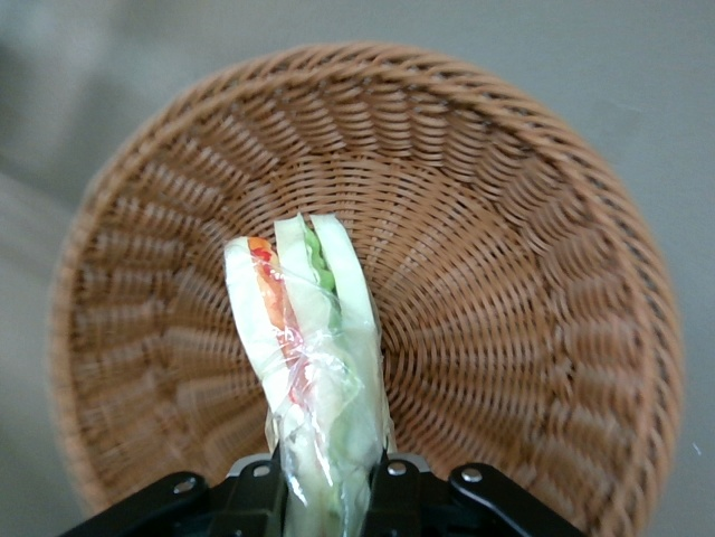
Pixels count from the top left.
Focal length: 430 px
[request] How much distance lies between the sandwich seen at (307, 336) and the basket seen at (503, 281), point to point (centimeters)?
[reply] Best guess: 12.5 cm.
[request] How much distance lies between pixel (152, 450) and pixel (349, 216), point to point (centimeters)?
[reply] Best guess: 17.0 cm.
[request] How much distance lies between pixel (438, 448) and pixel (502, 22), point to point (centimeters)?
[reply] Best guess: 23.3 cm.
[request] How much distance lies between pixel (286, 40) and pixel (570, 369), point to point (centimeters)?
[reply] Best guess: 23.8 cm.
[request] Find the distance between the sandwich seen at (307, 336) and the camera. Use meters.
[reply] Maybe 0.142 m.
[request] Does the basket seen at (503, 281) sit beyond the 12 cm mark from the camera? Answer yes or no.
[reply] Yes
